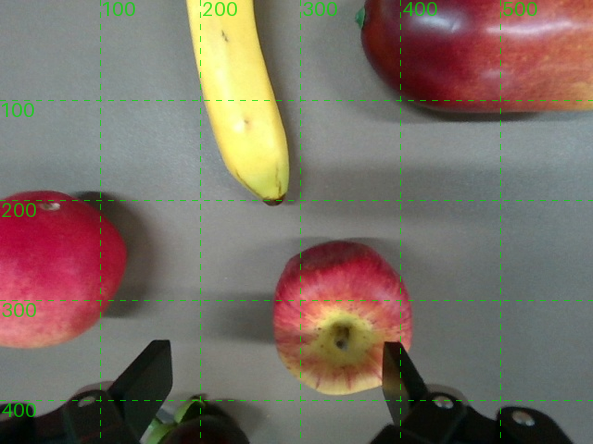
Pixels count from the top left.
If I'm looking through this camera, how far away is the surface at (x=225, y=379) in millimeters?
232
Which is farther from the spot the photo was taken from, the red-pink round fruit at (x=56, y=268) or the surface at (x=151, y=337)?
surface at (x=151, y=337)
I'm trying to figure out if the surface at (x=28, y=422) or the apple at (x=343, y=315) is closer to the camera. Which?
surface at (x=28, y=422)
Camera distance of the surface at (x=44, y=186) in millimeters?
217
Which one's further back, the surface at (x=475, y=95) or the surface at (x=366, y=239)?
surface at (x=366, y=239)
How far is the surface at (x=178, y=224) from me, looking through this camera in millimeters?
217
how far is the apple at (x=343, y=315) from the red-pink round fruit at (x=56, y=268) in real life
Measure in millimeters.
132
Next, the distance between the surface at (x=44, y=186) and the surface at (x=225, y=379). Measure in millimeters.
165
